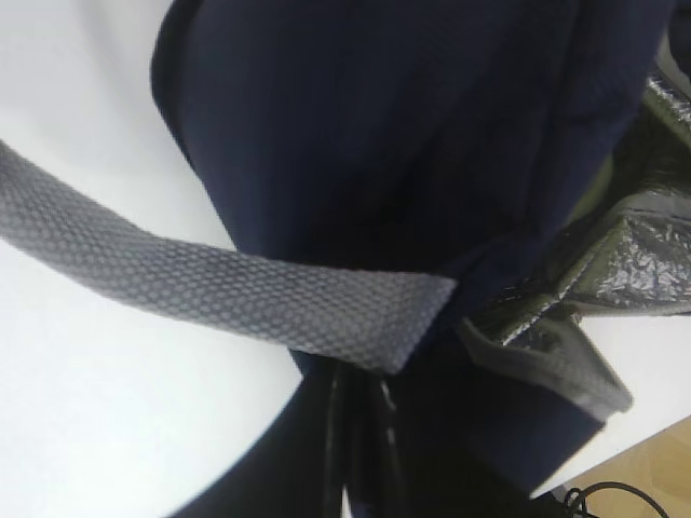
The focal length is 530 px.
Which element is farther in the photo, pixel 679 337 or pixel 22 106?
pixel 679 337

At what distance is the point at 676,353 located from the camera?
322 millimetres

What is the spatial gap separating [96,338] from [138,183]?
65mm

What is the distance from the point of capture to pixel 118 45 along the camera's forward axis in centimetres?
21.1

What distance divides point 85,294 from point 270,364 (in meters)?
0.082

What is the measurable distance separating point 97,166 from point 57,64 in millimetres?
41

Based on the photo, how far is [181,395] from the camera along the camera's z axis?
22.9cm

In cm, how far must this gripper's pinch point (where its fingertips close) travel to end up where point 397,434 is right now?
4.1

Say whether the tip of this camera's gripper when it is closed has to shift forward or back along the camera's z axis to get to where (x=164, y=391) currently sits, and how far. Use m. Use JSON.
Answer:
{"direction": "forward", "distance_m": 0.106}

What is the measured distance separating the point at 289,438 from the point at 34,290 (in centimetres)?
17.2

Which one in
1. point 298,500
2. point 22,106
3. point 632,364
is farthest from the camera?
point 632,364

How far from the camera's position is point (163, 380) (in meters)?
0.226

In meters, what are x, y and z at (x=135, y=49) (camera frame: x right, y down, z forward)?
(-0.084, -0.077, 0.213)

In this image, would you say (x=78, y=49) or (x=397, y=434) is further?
(x=78, y=49)

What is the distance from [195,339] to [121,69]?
114mm

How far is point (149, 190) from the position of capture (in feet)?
0.718

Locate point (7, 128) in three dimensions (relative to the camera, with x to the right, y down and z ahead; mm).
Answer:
(-127, -42, 201)

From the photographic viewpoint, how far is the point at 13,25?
0.199 metres

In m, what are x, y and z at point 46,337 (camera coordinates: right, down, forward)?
(-0.117, 0.038, 0.211)

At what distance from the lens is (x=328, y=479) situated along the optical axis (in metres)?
0.068

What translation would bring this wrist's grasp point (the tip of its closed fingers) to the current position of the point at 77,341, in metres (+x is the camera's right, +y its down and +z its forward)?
(-0.110, 0.008, 0.094)

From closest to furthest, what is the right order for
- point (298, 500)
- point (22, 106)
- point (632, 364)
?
point (298, 500) < point (22, 106) < point (632, 364)

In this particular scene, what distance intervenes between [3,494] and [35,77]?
163mm

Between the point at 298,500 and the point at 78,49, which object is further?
the point at 78,49

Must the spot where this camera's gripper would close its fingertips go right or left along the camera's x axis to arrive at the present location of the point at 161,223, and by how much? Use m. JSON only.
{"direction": "left", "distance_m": 0.079}

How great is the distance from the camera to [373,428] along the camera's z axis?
84 mm

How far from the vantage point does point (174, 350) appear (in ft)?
0.744
